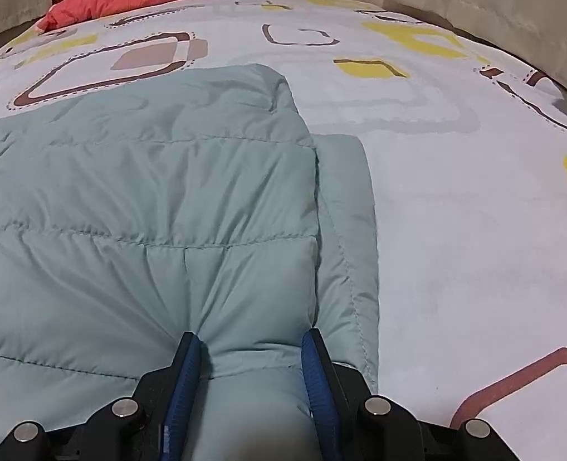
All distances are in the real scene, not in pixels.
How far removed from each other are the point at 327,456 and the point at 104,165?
13.6 centimetres

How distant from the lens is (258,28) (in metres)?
0.528

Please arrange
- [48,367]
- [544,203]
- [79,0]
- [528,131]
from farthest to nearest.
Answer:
1. [79,0]
2. [528,131]
3. [544,203]
4. [48,367]

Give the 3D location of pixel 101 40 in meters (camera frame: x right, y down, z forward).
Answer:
(-0.361, -0.402, 0.553)

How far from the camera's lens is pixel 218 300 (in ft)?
0.387

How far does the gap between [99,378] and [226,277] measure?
0.057 m

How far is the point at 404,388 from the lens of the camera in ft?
0.376

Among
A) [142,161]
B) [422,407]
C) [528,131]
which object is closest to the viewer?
[422,407]

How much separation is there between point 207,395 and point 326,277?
0.062 metres

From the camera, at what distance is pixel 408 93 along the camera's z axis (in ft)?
1.058

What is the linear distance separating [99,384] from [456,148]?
281 millimetres

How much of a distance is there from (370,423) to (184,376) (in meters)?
0.052

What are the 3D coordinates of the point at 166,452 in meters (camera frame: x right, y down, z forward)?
(-0.024, 0.047, 0.059)

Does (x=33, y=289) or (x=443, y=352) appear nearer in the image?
(x=33, y=289)

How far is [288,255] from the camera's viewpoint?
0.410 feet

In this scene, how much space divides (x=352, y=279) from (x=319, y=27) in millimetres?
597

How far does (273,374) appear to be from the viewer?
0.106 m

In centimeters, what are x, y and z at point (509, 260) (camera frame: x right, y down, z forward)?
(13.1, 1.4, 16.6)

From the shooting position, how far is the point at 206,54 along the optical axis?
407mm

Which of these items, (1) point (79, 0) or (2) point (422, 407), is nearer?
(2) point (422, 407)

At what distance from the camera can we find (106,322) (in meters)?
0.102

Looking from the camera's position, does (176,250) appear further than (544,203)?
No

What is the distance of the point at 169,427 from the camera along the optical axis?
0.065 metres
